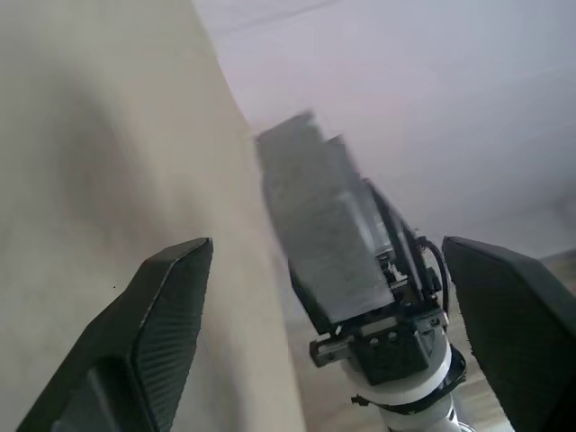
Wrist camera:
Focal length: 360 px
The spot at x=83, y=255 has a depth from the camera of 6.5 inches.
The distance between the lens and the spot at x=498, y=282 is 3.0 inches.
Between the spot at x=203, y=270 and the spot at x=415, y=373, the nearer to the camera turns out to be the spot at x=203, y=270.
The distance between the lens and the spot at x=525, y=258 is 3.1 inches.
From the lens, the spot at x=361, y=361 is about 7.5 inches away.
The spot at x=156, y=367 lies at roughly 2.6 inches from the camera.
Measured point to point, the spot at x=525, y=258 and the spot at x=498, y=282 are 0.4 inches apart.
